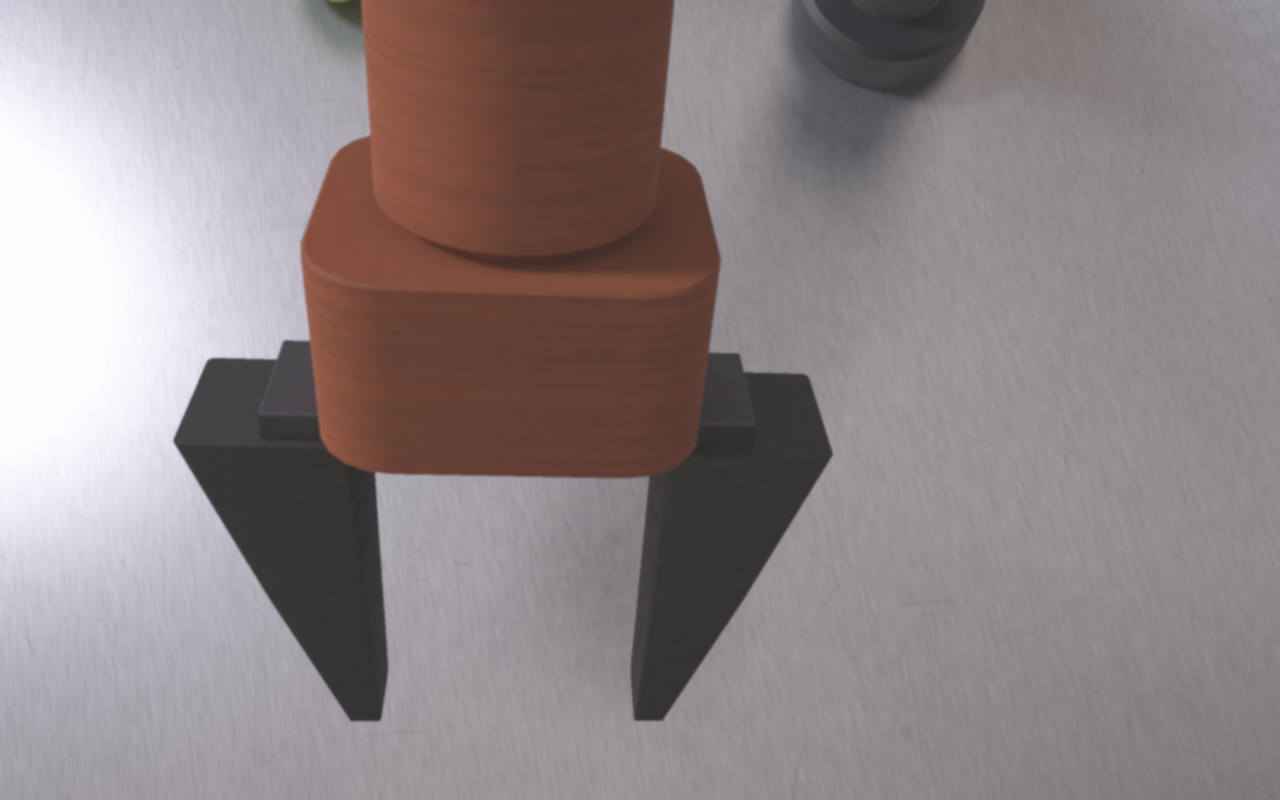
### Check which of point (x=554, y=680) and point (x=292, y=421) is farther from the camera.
Point (x=554, y=680)

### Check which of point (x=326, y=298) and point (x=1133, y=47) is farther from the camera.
Point (x=1133, y=47)

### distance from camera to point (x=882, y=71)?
~0.605 m

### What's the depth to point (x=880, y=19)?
~0.596 m

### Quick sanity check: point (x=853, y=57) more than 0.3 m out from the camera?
Yes

